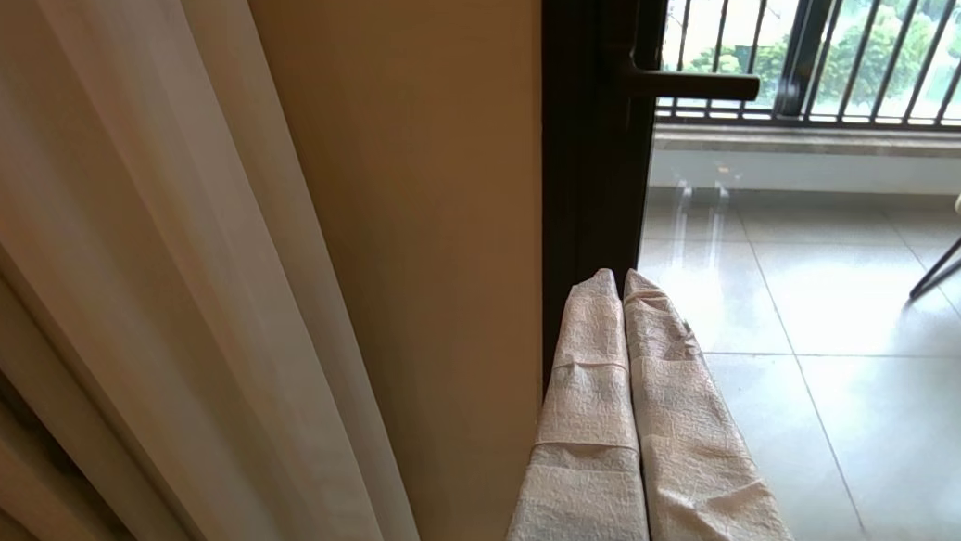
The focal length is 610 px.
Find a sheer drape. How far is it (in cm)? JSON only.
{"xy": [161, 284], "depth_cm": 41.9}
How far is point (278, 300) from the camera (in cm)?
46.3
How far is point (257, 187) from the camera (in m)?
0.42
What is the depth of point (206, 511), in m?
0.55
